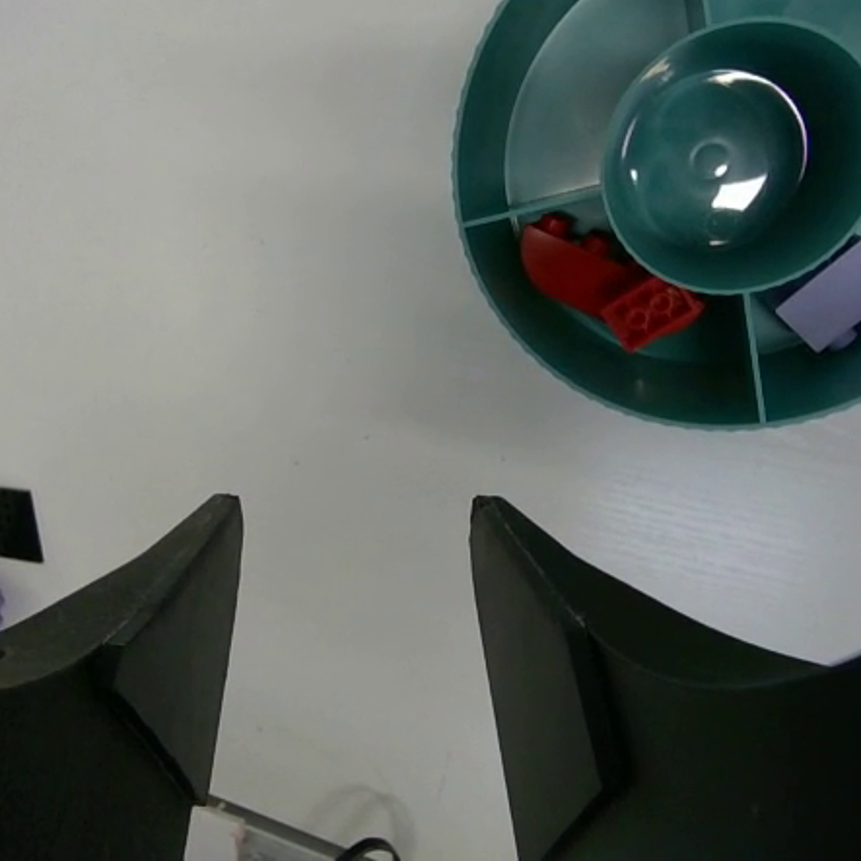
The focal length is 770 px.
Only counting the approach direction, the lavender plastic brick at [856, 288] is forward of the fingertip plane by 3.6 in.
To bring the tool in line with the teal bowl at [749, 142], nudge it right.
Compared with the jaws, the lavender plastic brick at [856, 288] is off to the right.
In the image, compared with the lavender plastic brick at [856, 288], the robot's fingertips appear lower.
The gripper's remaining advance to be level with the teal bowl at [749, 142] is 5.8 in.
